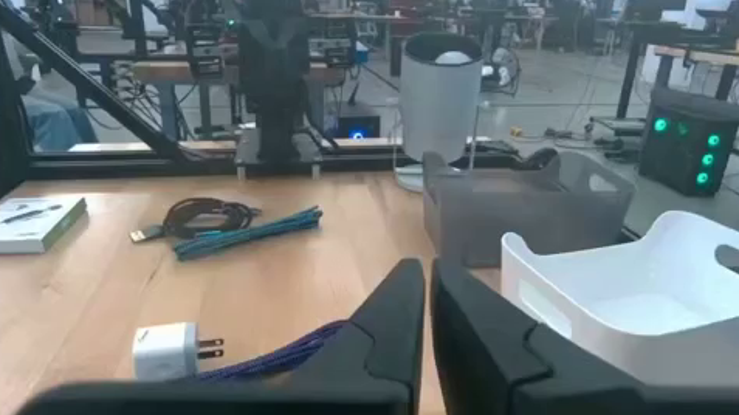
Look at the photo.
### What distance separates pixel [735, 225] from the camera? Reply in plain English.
I'd say 270.4 cm.

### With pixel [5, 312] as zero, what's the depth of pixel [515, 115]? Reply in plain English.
The gap is 359.0 cm.

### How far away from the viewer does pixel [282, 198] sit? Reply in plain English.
Around 65.4 cm.

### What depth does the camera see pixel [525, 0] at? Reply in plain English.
It's 400.2 cm away.

